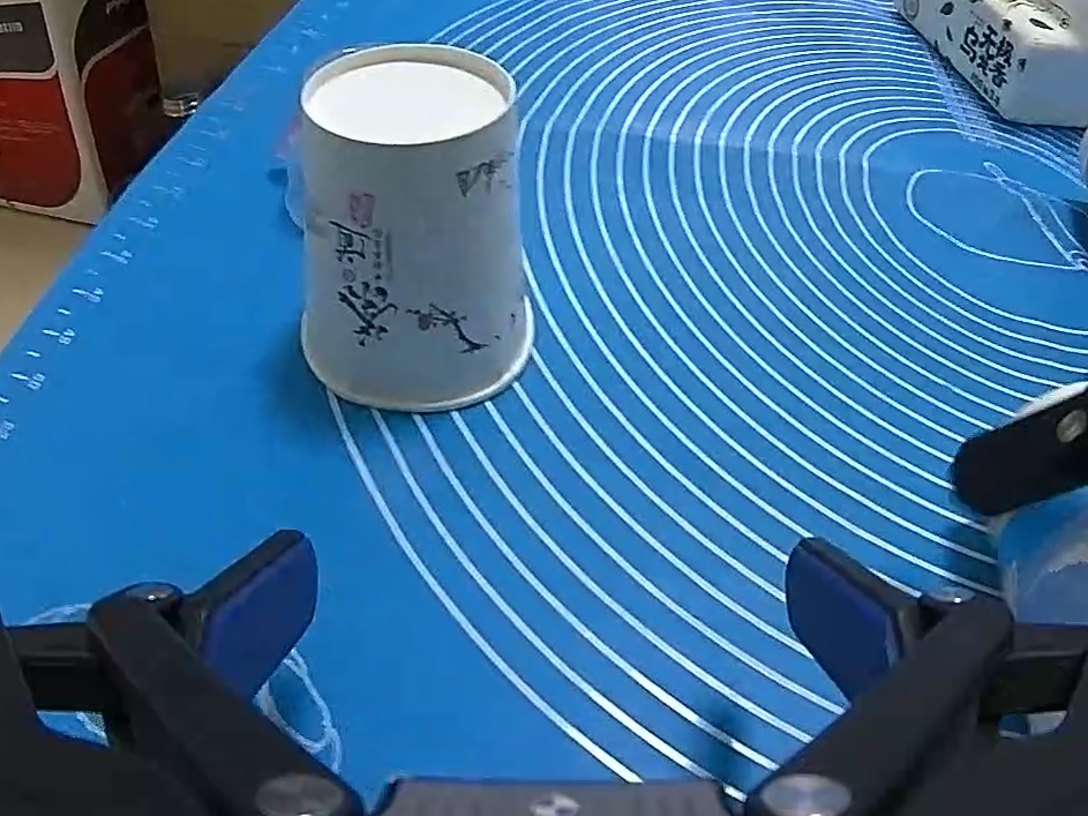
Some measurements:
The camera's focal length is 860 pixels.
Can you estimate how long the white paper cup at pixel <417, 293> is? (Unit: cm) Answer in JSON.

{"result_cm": 9.4}

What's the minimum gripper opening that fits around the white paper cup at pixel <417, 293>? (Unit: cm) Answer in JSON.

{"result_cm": 5.2}

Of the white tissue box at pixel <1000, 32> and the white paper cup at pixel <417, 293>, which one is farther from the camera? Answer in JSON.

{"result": "white tissue box"}

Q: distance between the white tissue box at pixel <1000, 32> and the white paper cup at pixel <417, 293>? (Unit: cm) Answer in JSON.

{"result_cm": 32.4}

